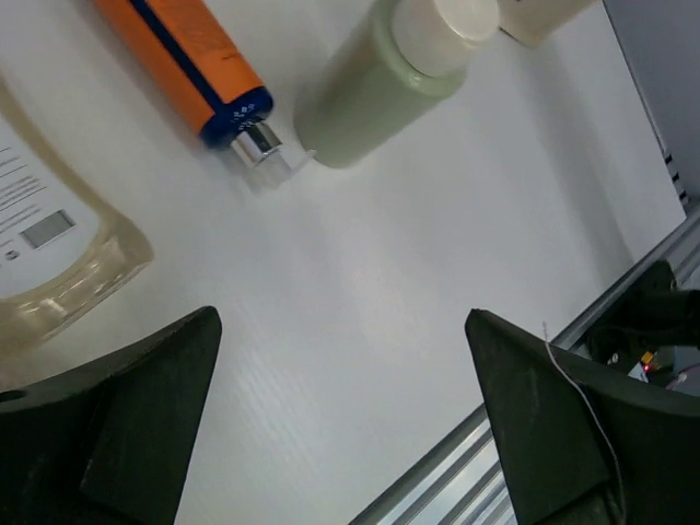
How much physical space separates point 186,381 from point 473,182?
13.95 inches

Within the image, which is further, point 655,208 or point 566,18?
point 655,208

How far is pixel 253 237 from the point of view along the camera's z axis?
11.95 inches

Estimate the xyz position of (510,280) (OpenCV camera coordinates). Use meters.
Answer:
(0.156, 0.014, 0.419)

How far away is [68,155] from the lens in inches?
10.08

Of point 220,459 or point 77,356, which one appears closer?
point 77,356

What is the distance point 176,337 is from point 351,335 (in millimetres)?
224

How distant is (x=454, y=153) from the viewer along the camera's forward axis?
16.00 inches

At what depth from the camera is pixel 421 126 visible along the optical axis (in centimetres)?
39.2

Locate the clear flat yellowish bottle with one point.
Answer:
(44, 275)

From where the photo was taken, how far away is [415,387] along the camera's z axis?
35.1cm

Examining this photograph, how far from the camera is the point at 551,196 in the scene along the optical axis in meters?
0.466

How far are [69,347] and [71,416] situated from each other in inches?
8.25

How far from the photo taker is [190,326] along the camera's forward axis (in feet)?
0.409

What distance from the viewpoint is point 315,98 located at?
299 millimetres

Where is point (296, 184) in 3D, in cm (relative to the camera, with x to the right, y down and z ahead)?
(-4.2, -6.3, 32.5)

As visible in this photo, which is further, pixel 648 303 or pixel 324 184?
pixel 648 303

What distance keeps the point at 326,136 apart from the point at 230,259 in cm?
11.2
